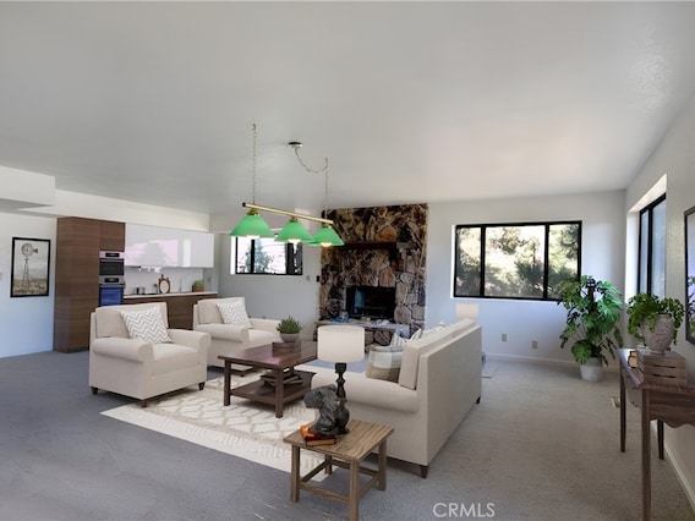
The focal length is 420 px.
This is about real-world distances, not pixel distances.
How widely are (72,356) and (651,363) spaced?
701 cm

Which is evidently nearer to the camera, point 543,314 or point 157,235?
point 543,314

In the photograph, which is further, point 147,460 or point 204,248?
point 204,248

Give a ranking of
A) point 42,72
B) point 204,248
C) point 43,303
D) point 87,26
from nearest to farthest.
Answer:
point 87,26, point 42,72, point 43,303, point 204,248

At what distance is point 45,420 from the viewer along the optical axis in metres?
3.64

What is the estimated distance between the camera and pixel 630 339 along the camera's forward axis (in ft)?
17.1

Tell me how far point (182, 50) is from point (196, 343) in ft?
10.5

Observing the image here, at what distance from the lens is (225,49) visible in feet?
7.41

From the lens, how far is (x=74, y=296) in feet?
21.2

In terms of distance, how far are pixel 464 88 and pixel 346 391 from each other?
2.18m

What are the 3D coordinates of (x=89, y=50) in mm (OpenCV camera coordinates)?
(-1418, -1156, 2316)

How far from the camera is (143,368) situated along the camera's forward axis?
3971mm

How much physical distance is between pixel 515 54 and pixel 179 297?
7360 millimetres

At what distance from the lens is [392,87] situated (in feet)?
8.74

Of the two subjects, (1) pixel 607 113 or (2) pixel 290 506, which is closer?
(2) pixel 290 506

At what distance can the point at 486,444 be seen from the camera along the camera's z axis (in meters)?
3.28

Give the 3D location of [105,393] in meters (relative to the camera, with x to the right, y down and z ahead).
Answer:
(-2.57, 1.41, 4.46)

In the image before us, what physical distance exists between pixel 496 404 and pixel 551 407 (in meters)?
0.53

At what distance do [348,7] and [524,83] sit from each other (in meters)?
1.30

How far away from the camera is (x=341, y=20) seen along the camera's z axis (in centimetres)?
195

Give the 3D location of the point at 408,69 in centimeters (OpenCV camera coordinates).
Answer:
(35, -111, 241)

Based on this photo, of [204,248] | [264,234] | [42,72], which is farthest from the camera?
[204,248]

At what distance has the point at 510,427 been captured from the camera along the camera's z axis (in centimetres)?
366
